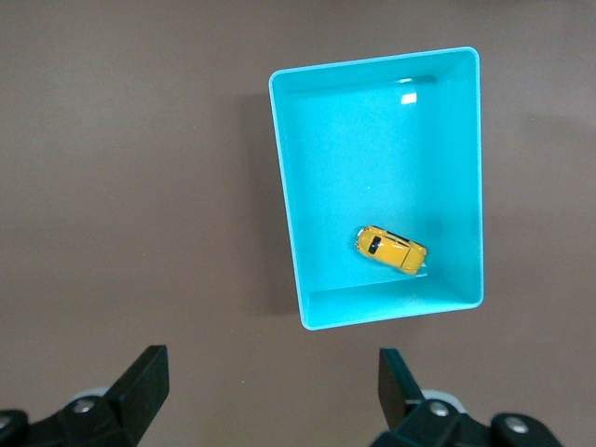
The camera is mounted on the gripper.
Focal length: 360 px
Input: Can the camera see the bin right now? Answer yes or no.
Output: Yes.
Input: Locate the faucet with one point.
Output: There isn't a faucet in this view.
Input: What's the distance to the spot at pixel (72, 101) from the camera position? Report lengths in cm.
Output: 49.6 centimeters.
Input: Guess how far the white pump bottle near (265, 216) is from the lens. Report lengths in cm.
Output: I don't see a white pump bottle.
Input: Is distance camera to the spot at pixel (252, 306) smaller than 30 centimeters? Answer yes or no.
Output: No.
